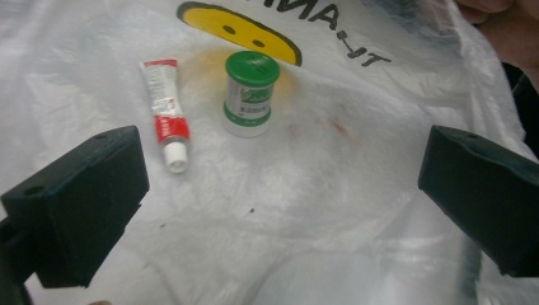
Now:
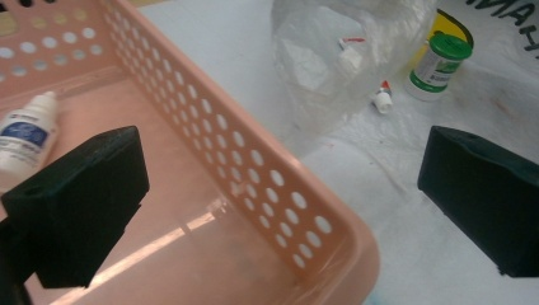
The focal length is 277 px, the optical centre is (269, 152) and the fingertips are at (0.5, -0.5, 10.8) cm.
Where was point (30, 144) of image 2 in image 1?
out of view
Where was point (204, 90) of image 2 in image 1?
out of view
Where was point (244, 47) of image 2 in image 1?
out of view
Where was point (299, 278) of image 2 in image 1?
out of view
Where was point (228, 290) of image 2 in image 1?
out of view
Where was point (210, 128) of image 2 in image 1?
out of view
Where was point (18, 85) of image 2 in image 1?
out of view
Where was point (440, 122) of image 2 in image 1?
[262, 166]
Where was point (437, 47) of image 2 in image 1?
[235, 74]
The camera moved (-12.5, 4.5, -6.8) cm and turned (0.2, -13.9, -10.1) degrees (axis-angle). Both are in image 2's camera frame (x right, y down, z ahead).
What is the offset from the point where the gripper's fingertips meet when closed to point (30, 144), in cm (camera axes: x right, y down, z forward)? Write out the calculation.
Match in image 1: out of view, so can't triangulate
Depth by eye ≈ 17.9 cm
Right of the camera ≈ -15.7 cm
Down from the camera ≈ -0.6 cm
From the fingertips = (right, down, depth) - fingertips = (-15.7, -0.6, 17.9) - (0.5, -0.5, 10.8) = (-16.2, -0.1, 7.1) cm
Between the fingers? no
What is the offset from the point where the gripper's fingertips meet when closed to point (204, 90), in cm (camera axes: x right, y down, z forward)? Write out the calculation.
Match in image 1: out of view, so can't triangulate
Depth by eye ≈ 15.1 cm
Right of the camera = (x - centre x) * depth / focal length = (204 - 269) * 15.1 / 277 = -3.5 cm
Down from the camera = (y - centre y) * depth / focal length = (90 - 152) * 15.1 / 277 = -3.4 cm
From the fingertips = (right, down, depth) - fingertips = (-3.5, -3.4, 15.1) - (0.5, -0.5, 10.8) = (-4.0, -2.9, 4.3) cm
Between the fingers? no
